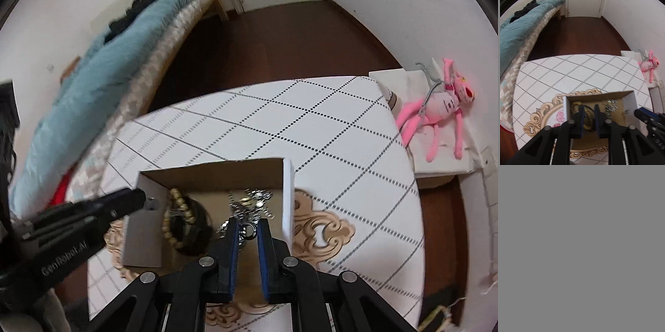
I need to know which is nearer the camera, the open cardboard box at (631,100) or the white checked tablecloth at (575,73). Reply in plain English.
The open cardboard box sits closer.
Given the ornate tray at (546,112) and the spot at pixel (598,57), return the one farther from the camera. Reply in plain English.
My answer is the spot at pixel (598,57).
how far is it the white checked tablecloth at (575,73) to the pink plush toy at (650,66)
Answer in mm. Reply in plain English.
roughly 722mm
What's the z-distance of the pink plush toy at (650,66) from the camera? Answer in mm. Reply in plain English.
Depth: 521mm.
